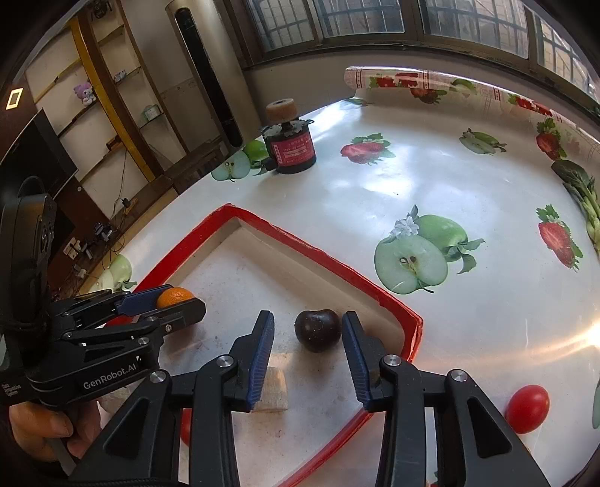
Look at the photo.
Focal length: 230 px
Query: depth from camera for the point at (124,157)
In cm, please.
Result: 131.9cm
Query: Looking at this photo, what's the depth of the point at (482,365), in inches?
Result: 4.2in
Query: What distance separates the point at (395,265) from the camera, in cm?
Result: 16.8cm
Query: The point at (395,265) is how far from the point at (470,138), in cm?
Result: 28.6cm
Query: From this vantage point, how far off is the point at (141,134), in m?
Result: 1.276m
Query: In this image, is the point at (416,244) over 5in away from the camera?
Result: yep
